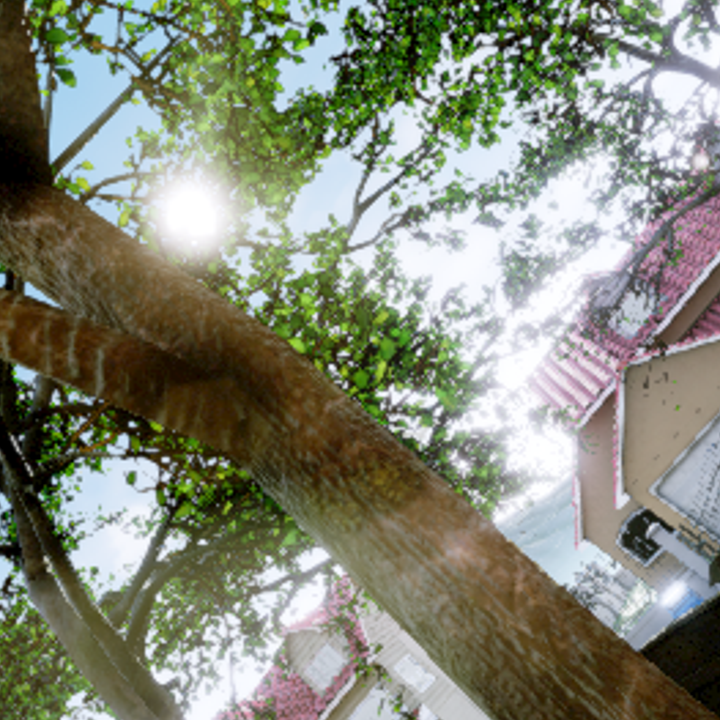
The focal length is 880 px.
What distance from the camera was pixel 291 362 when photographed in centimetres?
314

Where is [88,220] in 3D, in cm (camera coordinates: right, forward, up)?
(-108, 343, 53)

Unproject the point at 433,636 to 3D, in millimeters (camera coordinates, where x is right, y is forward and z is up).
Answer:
(220, 2698, -870)

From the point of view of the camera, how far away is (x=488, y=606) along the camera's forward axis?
103 inches

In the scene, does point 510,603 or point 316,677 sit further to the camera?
point 316,677

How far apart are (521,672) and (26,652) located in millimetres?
12428

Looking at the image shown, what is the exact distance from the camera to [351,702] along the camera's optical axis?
3117 cm

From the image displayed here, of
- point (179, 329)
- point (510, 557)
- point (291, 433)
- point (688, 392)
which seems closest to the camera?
point (510, 557)

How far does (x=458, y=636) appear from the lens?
2623 mm

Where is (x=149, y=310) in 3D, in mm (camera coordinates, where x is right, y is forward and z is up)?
(-791, 3213, 170)

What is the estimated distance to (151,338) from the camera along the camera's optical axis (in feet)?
10.4

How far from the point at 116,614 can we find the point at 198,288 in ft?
26.9

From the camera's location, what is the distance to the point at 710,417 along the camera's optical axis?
92.0 feet

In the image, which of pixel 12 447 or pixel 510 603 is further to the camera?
pixel 12 447

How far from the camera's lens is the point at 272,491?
10.0 feet

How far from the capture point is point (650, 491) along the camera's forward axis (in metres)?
28.4

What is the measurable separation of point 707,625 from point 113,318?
6354 mm

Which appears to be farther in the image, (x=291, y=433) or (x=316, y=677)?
(x=316, y=677)

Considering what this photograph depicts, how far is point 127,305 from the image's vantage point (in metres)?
3.23

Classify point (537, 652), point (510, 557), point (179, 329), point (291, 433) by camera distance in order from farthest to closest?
point (179, 329) → point (291, 433) → point (510, 557) → point (537, 652)

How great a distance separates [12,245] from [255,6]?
4.34m

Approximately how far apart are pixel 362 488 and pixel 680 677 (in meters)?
6.77

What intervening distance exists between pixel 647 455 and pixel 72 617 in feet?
71.9
